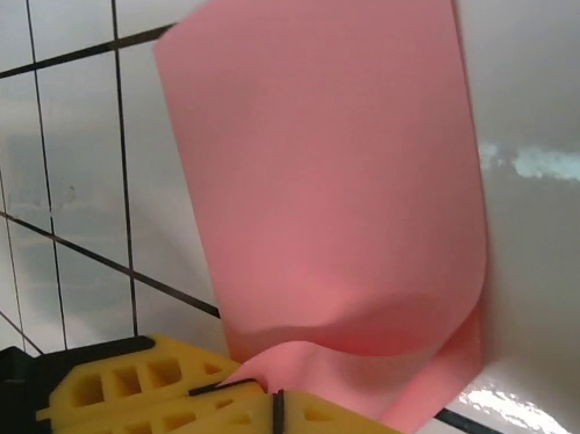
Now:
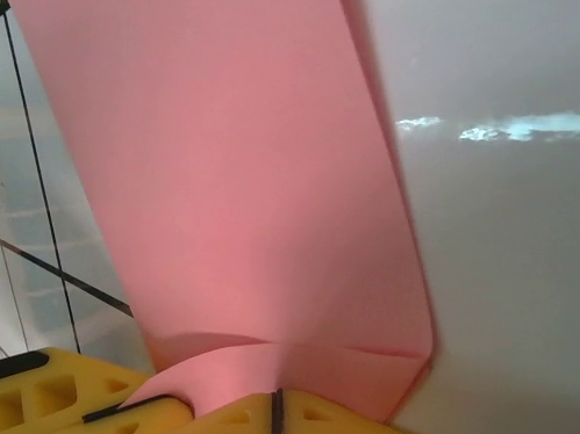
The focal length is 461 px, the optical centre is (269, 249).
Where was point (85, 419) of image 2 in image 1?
[190, 393]
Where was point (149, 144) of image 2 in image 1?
[264, 180]
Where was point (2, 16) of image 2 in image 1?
[113, 52]
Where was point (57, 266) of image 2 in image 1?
[126, 265]
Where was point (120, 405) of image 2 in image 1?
[217, 384]
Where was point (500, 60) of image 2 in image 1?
[560, 173]
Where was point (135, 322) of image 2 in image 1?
[215, 318]
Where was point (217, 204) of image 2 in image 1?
[324, 234]
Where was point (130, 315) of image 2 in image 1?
[208, 312]
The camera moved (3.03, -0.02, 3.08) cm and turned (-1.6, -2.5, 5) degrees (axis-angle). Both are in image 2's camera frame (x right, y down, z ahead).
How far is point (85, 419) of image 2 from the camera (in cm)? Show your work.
In image 1: (190, 393)
Lens distortion: small
Without the rotation = (190, 393) rotated by (1.6, 2.5, -5) degrees = (223, 384)
Disparity in x = 223 - 85 = 138 px
Pixels from centre = 223 - 269 = -46 px
Depth = (focal length * move right - pixels from centre * move ahead) / disparity = (461 * 3.03 - (-46) * 3.08) / 138 = (1396.83 - (-141.68)) / 138 = 1538.51 / 138 = 11.1 cm
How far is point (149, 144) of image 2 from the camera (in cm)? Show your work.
In image 1: (264, 180)
Lens distortion: small
Without the rotation = (264, 180) rotated by (1.6, 2.5, -5) degrees = (278, 167)
Disparity in x = 278 - 149 = 129 px
Pixels from centre = 278 - 269 = 9 px
Depth = (focal length * move right - pixels from centre * move ahead) / disparity = (461 * 3.03 - 9 * 3.08) / 129 = (1396.83 - 27.72) / 129 = 1369.11 / 129 = 10.6 cm
